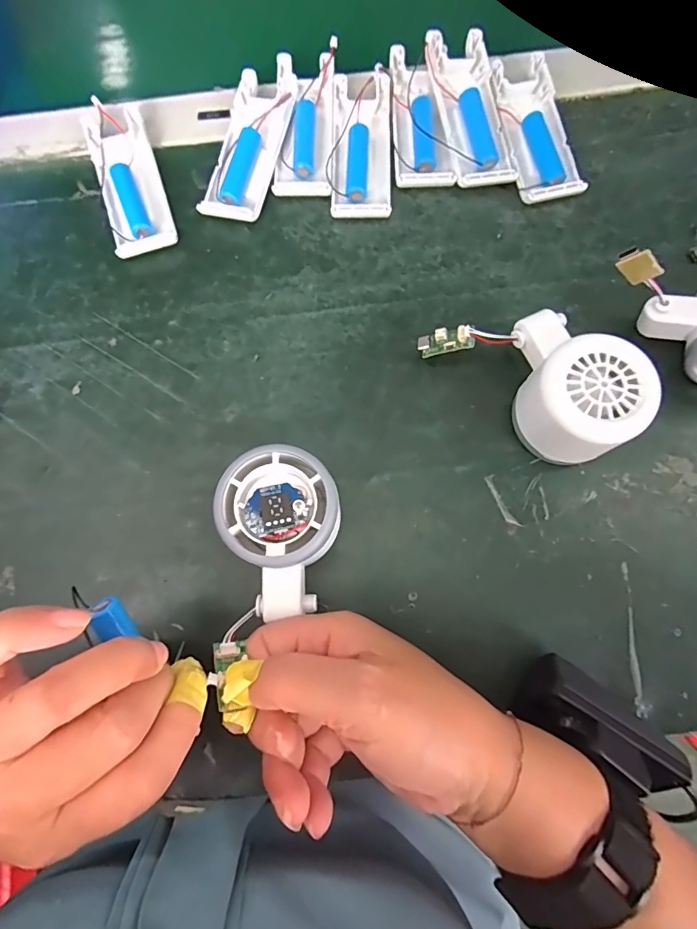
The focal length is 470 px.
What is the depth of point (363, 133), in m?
0.31
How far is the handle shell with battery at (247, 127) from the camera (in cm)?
31.5
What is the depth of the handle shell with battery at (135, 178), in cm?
30.8
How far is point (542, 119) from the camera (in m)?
0.31
